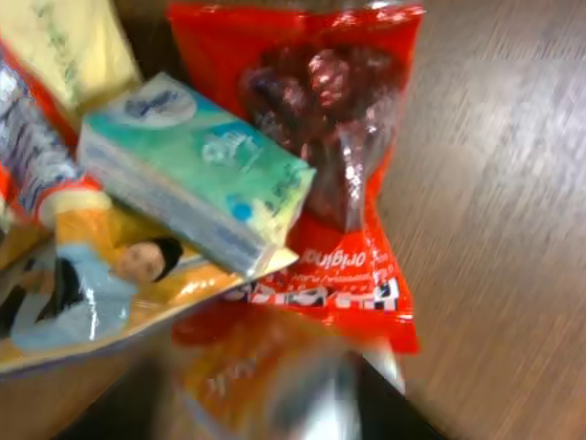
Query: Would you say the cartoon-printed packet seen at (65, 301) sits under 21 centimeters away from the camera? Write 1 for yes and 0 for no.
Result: 1
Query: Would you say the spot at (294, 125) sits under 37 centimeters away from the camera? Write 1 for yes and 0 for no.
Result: 1
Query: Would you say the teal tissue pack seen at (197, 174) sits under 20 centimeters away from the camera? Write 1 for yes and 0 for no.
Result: 1
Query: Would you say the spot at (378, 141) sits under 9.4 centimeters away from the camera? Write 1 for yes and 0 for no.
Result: 0
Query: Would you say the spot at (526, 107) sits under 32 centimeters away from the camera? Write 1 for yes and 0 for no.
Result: 1
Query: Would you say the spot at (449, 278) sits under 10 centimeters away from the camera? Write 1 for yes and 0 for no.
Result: 0
